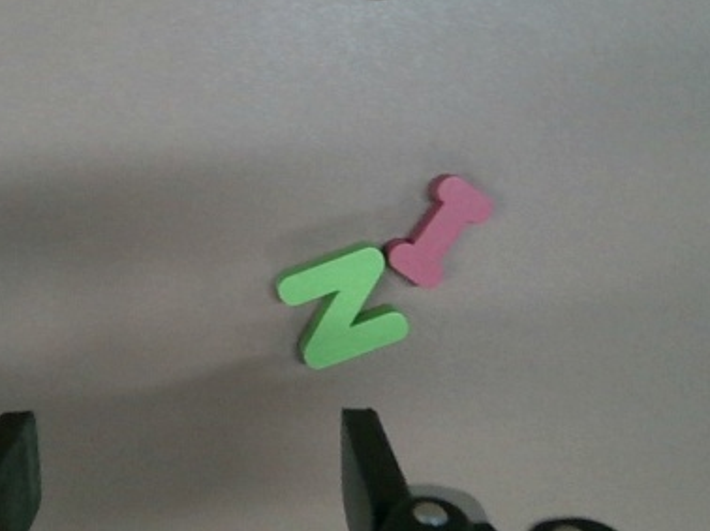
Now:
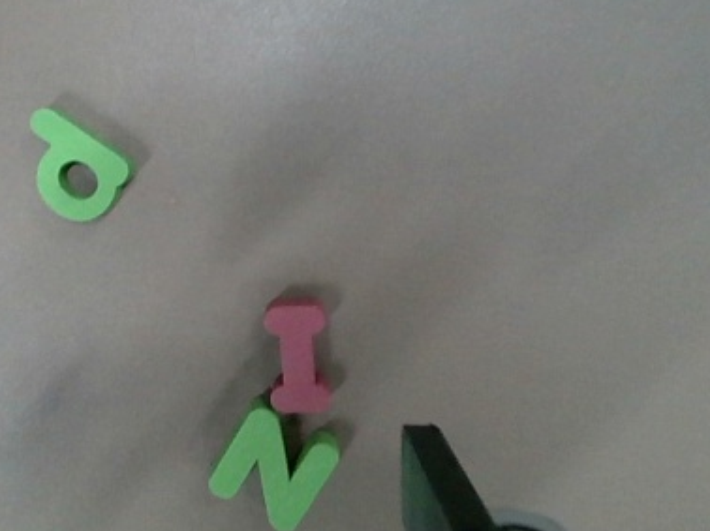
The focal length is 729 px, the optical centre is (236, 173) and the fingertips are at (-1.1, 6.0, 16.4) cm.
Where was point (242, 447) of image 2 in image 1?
[335, 271]
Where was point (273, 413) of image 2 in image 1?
[383, 262]
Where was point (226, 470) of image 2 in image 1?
[305, 280]
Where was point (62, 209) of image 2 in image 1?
out of view
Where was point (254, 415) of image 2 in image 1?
[368, 252]
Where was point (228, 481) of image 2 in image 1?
[299, 290]
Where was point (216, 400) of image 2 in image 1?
[333, 219]
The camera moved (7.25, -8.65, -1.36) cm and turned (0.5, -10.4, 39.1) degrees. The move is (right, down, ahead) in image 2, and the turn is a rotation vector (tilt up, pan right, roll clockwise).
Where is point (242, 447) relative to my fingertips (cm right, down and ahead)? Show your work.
Same point in image 1: (335, 271)
Lens distortion: small
Without the rotation = (335, 271) rotated by (-0.5, 10.4, -39.1) degrees = (509, 148)
Parallax in y = 148 - 447 = -299 px
Pixels from centre = 148 - 173 = -25 px
Depth = (focal length * move down - pixels from centre * move ahead) / parallax = (729 * (-8.65) - (-25) * (-1.36)) / (-299) = (-6305.85 - 34) / (-299) = -6339.85 / (-299) = 21.2 cm
Right of the camera = (x - centre x) * depth / focal length = (242 - 236) * 21.2 / 729 = 0.2 cm
Down from the camera = (y - centre y) * depth / focal length = (447 - 173) * 21.2 / 729 = 8.0 cm
From the fingertips = (right, down, depth) - fingertips = (0.2, 8.0, 21.2) - (-1.1, 6.0, 16.4) = (1.3, 2.0, 4.8) cm
Between the fingers? no
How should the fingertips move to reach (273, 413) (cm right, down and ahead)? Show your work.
Same point in image 1: (383, 262)
Lens distortion: small
Without the rotation = (383, 262) rotated by (-0.5, 10.4, -39.1) degrees = (545, 109)
Parallax in y = 109 - 413 = -304 px
Pixels from centre = 109 - 173 = -64 px
Depth = (focal length * move down - pixels from centre * move ahead) / parallax = (729 * (-8.65) - (-64) * (-1.36)) / (-304) = (-6305.85 - 87.04) / (-304) = -6392.89 / (-304) = 21.0 cm
Right of the camera = (x - centre x) * depth / focal length = (273 - 236) * 21.0 / 729 = 1.1 cm
Down from the camera = (y - centre y) * depth / focal length = (413 - 173) * 21.0 / 729 = 6.9 cm
From the fingertips = (right, down, depth) - fingertips = (1.1, 6.9, 21.0) - (-1.1, 6.0, 16.4) = (2.2, 0.9, 4.6) cm
Between the fingers? no
